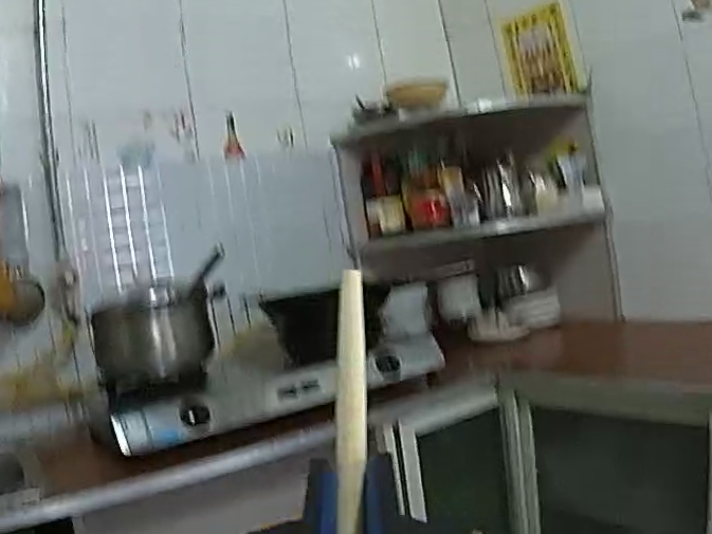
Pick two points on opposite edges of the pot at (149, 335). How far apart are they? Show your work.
Real span ~ 19.3 cm
Opposite edges: (146, 285), (190, 376)
Span in pixels = sqrt((190 - 146)**2 + (376 - 285)**2) = 101 px
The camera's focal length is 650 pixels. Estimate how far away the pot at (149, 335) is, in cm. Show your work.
Depth = focal length * real span / span in pixels = 650 * 19.3 / 101 = 124.2 cm
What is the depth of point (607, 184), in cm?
170.4
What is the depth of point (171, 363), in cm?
119.8
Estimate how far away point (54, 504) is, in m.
0.896
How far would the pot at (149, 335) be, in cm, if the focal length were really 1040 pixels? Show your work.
Depth = focal length * real span / span in pixels = 1040 * 19.3 / 101 = 198.7 cm
